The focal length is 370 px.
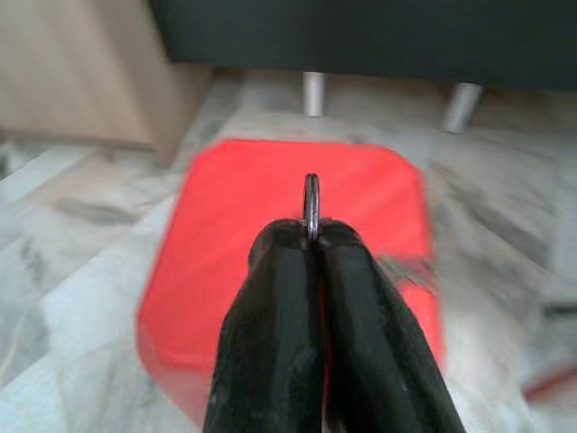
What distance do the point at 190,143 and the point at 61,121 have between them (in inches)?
12.83

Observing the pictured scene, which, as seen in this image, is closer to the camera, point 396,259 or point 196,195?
point 396,259

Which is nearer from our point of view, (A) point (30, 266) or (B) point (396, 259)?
(B) point (396, 259)

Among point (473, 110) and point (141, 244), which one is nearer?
point (141, 244)

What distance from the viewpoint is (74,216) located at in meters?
0.934

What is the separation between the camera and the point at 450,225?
864mm

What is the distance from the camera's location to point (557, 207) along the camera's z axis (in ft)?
2.862

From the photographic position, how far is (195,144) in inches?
41.50

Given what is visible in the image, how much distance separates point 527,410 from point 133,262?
33.27 inches

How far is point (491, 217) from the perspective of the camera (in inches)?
34.21

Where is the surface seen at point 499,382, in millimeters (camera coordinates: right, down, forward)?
(398, 312, 672)

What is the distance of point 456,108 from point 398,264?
0.791 meters

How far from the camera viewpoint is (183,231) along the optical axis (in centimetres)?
36.1

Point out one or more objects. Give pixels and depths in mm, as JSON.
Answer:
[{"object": "keys", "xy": [311, 203], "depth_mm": 97}]

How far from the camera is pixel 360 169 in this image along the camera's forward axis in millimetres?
395

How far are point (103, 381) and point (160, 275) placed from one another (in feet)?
1.709

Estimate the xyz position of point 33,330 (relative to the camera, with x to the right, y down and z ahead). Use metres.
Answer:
(-0.535, 0.249, 0.779)

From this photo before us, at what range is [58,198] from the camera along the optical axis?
0.971 m
